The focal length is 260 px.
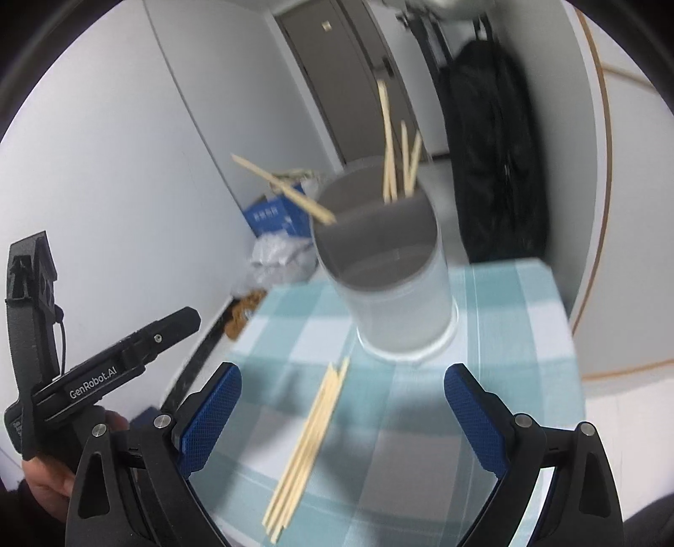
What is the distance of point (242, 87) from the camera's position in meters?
1.28

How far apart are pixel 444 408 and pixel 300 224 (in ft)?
4.29

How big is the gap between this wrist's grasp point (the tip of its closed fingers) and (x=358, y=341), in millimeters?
177

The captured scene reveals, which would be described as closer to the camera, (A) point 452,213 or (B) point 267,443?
(B) point 267,443

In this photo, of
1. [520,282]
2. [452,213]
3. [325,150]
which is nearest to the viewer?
[520,282]

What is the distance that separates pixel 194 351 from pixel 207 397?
117.6 centimetres

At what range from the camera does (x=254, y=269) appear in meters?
1.31

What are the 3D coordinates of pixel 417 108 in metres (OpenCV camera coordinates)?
(0.638, -1.613, 1.797)

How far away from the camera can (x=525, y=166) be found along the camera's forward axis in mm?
283

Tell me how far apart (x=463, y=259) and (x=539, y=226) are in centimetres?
65.3

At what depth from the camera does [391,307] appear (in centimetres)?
20.3

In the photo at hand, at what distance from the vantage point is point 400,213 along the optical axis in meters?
0.22

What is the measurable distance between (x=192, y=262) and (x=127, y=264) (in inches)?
13.09

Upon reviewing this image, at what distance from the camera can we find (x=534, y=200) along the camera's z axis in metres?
0.31

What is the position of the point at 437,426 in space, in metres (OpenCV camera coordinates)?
(0.080, 0.116, 0.192)

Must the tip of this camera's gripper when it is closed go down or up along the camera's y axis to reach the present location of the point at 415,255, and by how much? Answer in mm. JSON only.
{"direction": "up", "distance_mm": 66}

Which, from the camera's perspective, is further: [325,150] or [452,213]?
[325,150]

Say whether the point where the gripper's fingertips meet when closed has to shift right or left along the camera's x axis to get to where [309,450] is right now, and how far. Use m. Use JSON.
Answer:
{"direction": "left", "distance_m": 0.034}

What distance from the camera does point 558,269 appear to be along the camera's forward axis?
32.1cm

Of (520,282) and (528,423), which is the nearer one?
(528,423)

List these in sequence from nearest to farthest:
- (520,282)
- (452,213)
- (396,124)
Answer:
(520,282), (452,213), (396,124)

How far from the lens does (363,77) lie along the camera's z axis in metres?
1.72

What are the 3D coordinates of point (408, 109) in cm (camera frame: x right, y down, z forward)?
(56.5, -161.3, 183.3)

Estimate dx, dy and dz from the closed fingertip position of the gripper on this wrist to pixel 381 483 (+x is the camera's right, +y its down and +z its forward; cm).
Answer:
(3.0, 12.0, 4.0)

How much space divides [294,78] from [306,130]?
2.024ft

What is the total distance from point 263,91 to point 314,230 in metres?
2.01

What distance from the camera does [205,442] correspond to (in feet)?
0.23
